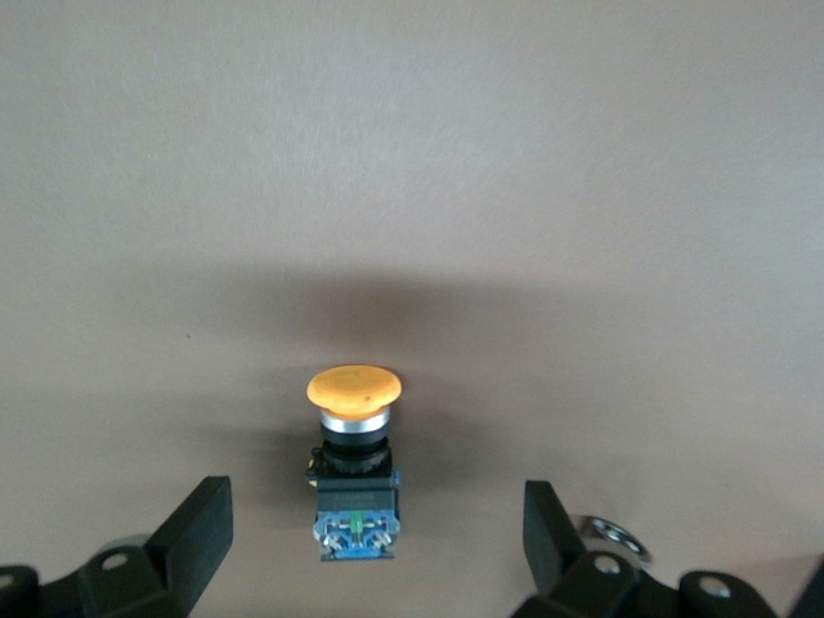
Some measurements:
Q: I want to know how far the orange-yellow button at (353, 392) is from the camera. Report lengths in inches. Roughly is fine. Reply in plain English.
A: The z-distance from the camera to the orange-yellow button at (353, 392) is 8 inches.
